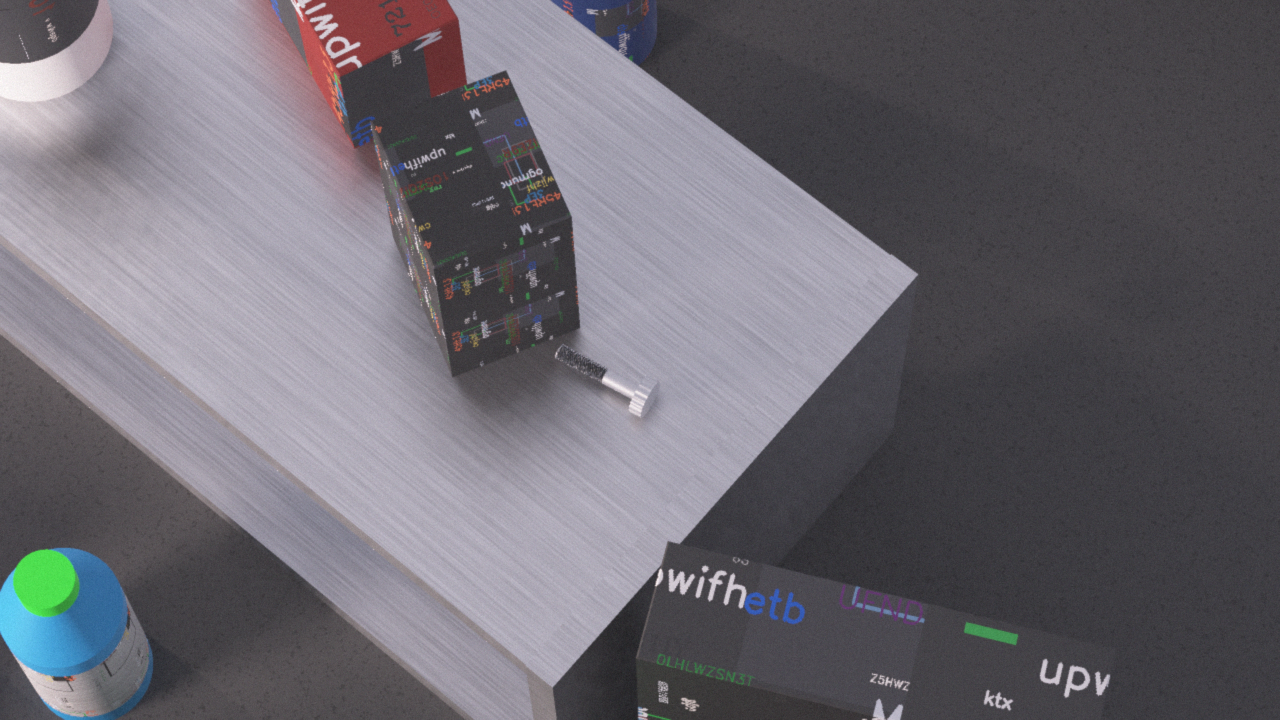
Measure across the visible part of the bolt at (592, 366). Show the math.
True size ≈ 5.3 cm
Edge pixels: (559, 347), (653, 401)
Size in pixels = √((653 − 559)² + (401 − 347)²) = 108 px
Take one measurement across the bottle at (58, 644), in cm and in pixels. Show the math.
True size ≈ 6.1 cm
Edge pixels: (21, 667), (128, 603)
Size in pixels = √((128 − 21)² + (667 − 603)²) = 125 px
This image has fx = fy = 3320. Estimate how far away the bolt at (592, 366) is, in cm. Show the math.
Distance from the camera = focal length × true size ÷ size in pixels = 3320 × 5.3 ÷ 108 = 162.9 cm
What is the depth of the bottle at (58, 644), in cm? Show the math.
Distance from the camera = focal length × true size ÷ size in pixels = 3320 × 6.1 ÷ 125 = 162.0 cm
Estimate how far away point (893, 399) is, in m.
1.721
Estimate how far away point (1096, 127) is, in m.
1.842
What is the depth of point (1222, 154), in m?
1.835
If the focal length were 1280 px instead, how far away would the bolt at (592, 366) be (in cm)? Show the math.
Distance from the camera = focal length × true size ÷ size in pixels = 1280 × 5.3 ÷ 108 = 62.8 cm
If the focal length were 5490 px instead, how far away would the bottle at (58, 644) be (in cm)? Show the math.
Distance from the camera = focal length × true size ÷ size in pixels = 5490 × 6.1 ÷ 125 = 267.9 cm
